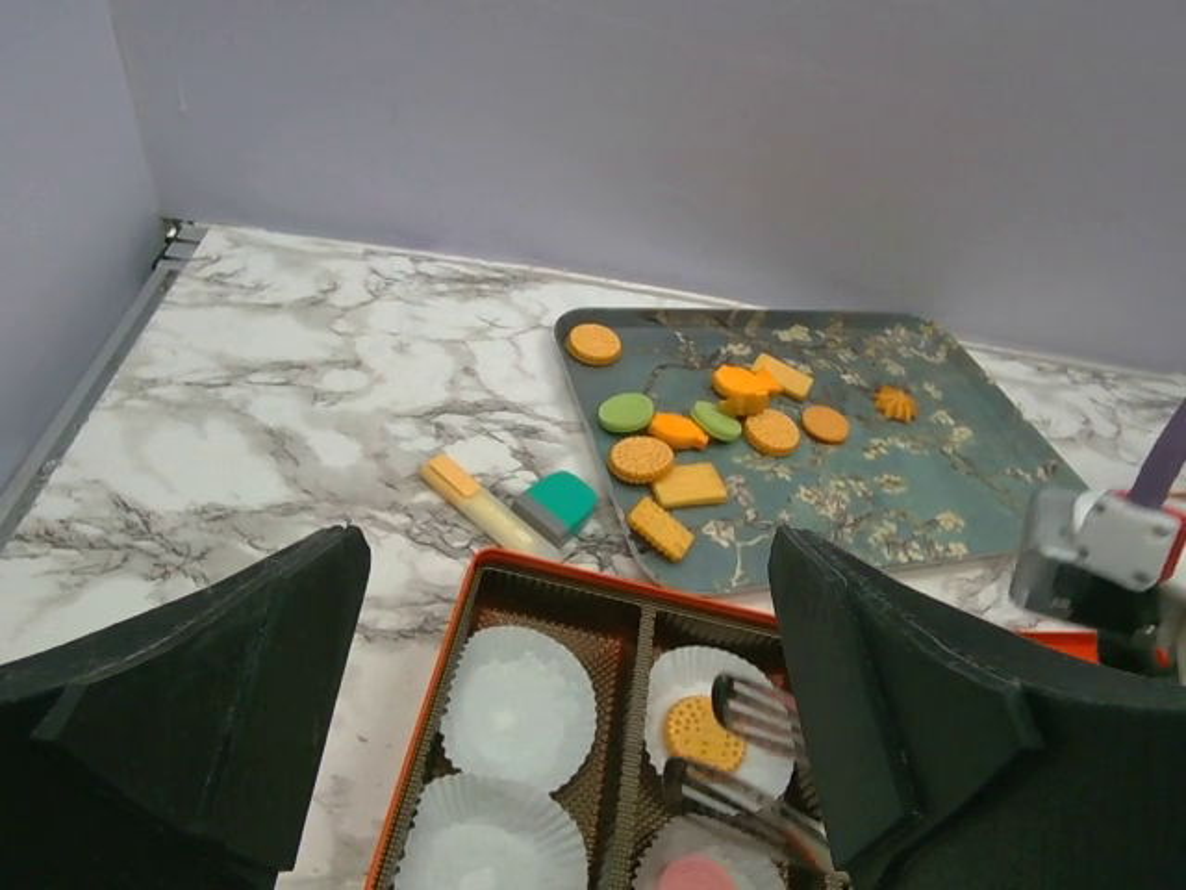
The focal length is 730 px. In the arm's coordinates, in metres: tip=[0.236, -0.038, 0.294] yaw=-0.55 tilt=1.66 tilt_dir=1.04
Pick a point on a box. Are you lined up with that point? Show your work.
Box: at (577, 577)
Where the gripper would land if it went straight down: below the picture
Offset right in the picture ~ 0.043 m
Offset up in the picture ~ 0.158 m
Picture right, in the arm's axes = (cos(yaw), sin(yaw)) = (cos(-0.55), sin(-0.55)) = (0.853, -0.523)
Picture up, in the arm's axes = (-sin(yaw), cos(yaw)) = (0.523, 0.853)
Move = offset right * picture right + offset up * picture up = 0.043 * (0.853, -0.523) + 0.158 * (0.523, 0.853) = (0.119, 0.112) m
Goal = tip + move = (0.236, -0.038) + (0.119, 0.112) = (0.355, 0.074) m
Length of the move = sqrt(0.119**2 + 0.112**2) = 0.163 m
Lined up (within 0.02 m)? 0.163 >= 0.02, so no
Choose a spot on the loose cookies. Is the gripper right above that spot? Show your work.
Loose cookies: at (643, 458)
Where the gripper would land if it went straight down: below the picture
Offset right in the picture ~ 0.096 m
Offset up in the picture ~ 0.292 m
Picture right, in the arm's axes = (cos(yaw), sin(yaw)) = (cos(-0.55), sin(-0.55)) = (0.853, -0.523)
Picture up, in the arm's axes = (-sin(yaw), cos(yaw)) = (0.523, 0.853)
Move = offset right * picture right + offset up * picture up = 0.096 * (0.853, -0.523) + 0.292 * (0.523, 0.853) = (0.235, 0.199) m
Goal = tip + move = (0.236, -0.038) + (0.235, 0.199) = (0.471, 0.161) m
Length of the move = sqrt(0.235**2 + 0.199**2) = 0.308 m
Lined up (within 0.02 m)? 0.308 >= 0.02, so no
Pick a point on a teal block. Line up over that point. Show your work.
Teal block: at (558, 503)
Where the gripper would land if it went straight down: below the picture
Offset right in the picture ~ 0.034 m
Offset up in the picture ~ 0.241 m
Picture right, in the arm's axes = (cos(yaw), sin(yaw)) = (cos(-0.55), sin(-0.55)) = (0.853, -0.523)
Picture up, in the arm's axes = (-sin(yaw), cos(yaw)) = (0.523, 0.853)
Move = offset right * picture right + offset up * picture up = 0.034 * (0.853, -0.523) + 0.241 * (0.523, 0.853) = (0.155, 0.188) m
Goal = tip + move = (0.236, -0.038) + (0.155, 0.188) = (0.391, 0.150) m
Length of the move = sqrt(0.155**2 + 0.188**2) = 0.244 m
Lined up before moving (within 0.02 m)? 0.244 >= 0.02, so no
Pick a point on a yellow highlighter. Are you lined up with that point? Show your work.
Yellow highlighter: at (466, 490)
Where the gripper would land if it went straight down: below the picture
Offset right in the picture ~ -0.029 m
Offset up in the picture ~ 0.245 m
Picture right, in the arm's axes = (cos(yaw), sin(yaw)) = (cos(-0.55), sin(-0.55)) = (0.853, -0.523)
Picture up, in the arm's axes = (-sin(yaw), cos(yaw)) = (0.523, 0.853)
Move = offset right * picture right + offset up * picture up = -0.029 * (0.853, -0.523) + 0.245 * (0.523, 0.853) = (0.103, 0.224) m
Goal = tip + move = (0.236, -0.038) + (0.103, 0.224) = (0.339, 0.186) m
Length of the move = sqrt(0.103**2 + 0.224**2) = 0.247 m
Lined up (within 0.02 m)? 0.247 >= 0.02, so no
